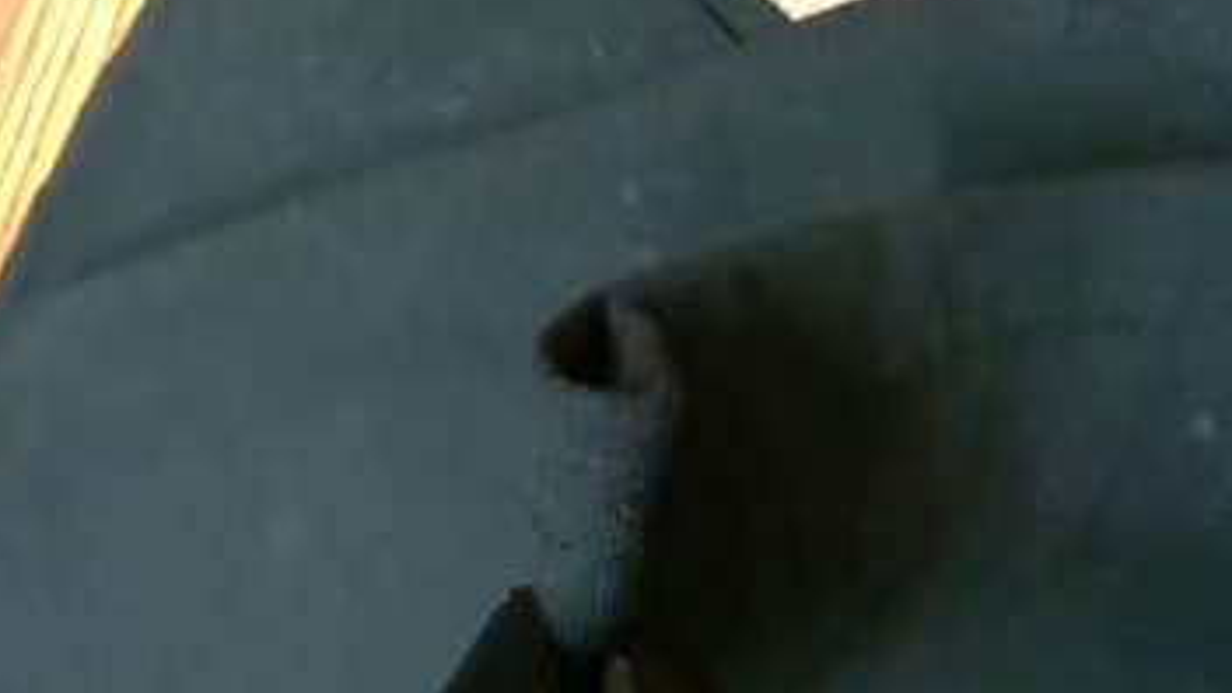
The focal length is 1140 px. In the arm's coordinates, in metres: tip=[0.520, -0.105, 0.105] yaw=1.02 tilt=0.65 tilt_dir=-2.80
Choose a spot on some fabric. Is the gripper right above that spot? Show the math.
Fabric: at (1044, 337)
Where the gripper would land: (911, 425)
Gap right in the image ≈ 0.020 m
Gap up in the image ≈ 0.016 m
Image right, in the arm's axes = (cos(yaw), sin(yaw)) = (cos(1.02), sin(1.02)) = (0.523, 0.852)
Image up, in the arm's axes = (-sin(yaw), cos(yaw)) = (-0.852, 0.523)
Move = gap right * image right + gap up * image up = 0.020 * (0.523, 0.852) + 0.016 * (-0.852, 0.523) = (-0.003, 0.025) m
New position = tip + move = (0.520, -0.105) + (-0.003, 0.025) = (0.517, -0.080) m
Distance to move = sqrt((-0.003)^2 + 0.025^2) = 0.025 m
Lined up (within 0.02 m)? 0.025 >= 0.02, so no
